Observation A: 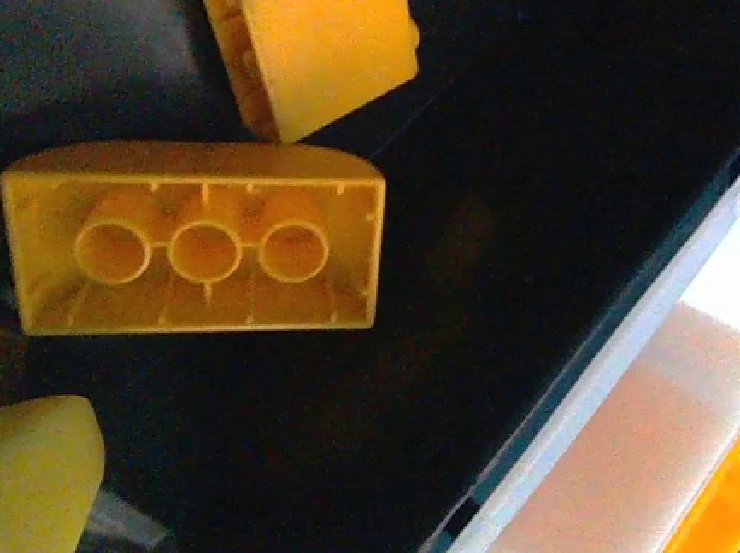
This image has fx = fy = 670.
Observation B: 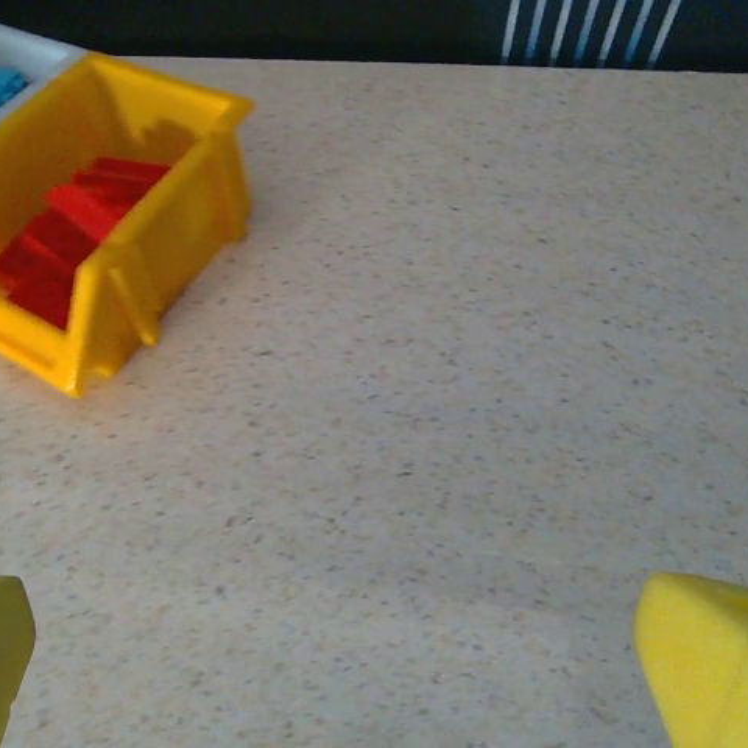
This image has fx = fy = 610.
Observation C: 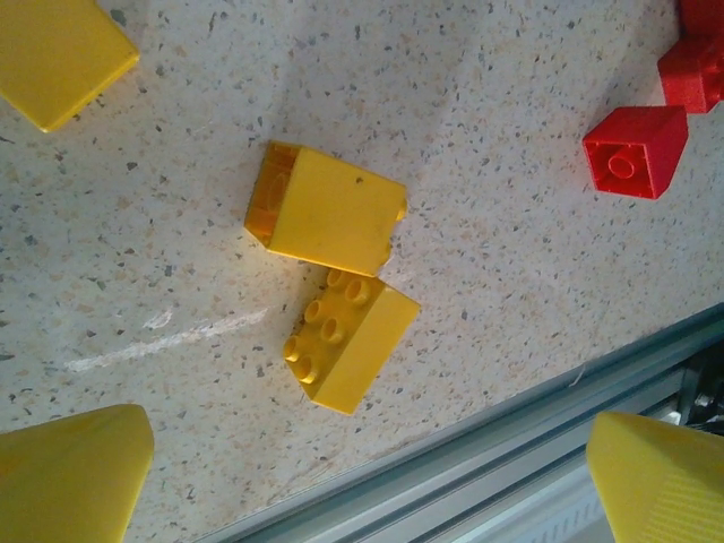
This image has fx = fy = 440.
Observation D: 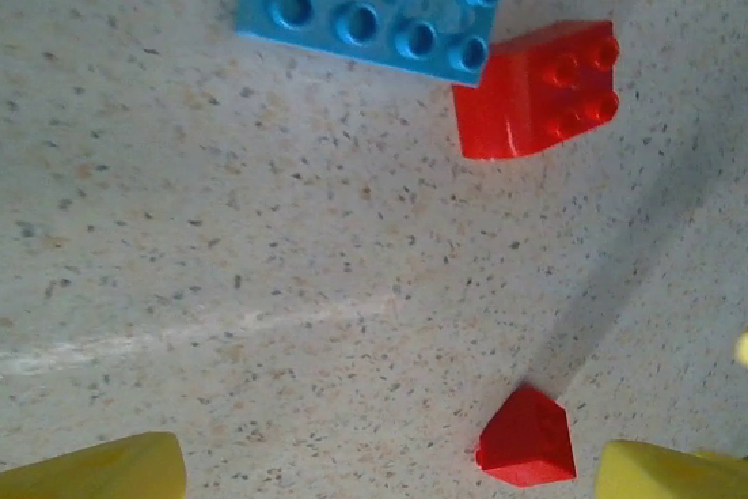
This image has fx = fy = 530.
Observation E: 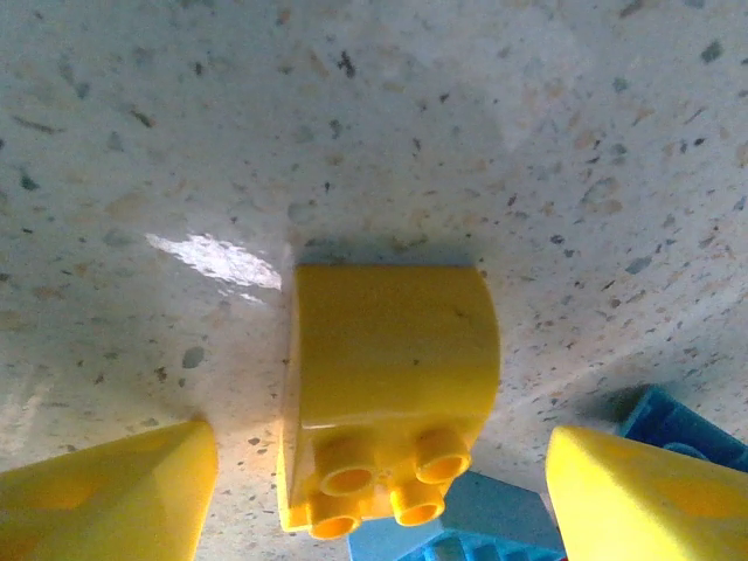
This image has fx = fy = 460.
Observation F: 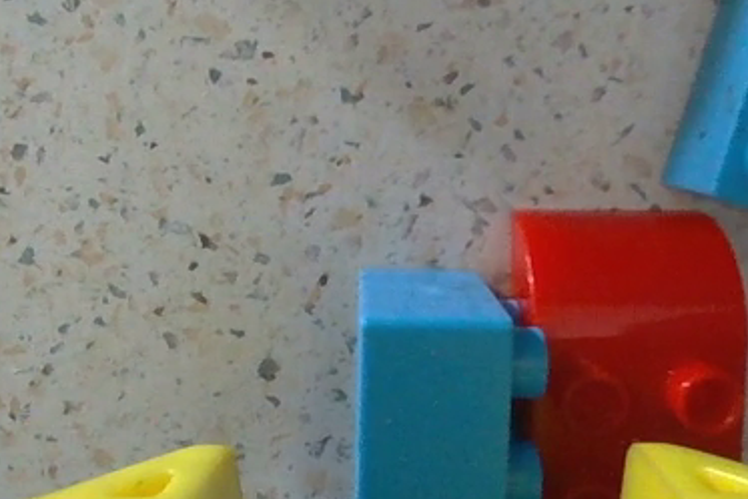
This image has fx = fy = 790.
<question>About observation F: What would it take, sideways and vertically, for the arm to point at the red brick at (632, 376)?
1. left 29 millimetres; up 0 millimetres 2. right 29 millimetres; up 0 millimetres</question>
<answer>2. right 29 millimetres; up 0 millimetres</answer>
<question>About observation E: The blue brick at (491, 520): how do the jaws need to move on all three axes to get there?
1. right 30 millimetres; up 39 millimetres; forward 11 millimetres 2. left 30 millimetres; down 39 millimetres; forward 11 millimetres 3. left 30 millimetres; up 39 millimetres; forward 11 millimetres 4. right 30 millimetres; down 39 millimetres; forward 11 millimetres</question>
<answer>4. right 30 millimetres; down 39 millimetres; forward 11 millimetres</answer>
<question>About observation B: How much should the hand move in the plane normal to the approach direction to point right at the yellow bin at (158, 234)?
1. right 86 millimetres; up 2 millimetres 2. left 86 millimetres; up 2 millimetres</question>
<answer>2. left 86 millimetres; up 2 millimetres</answer>
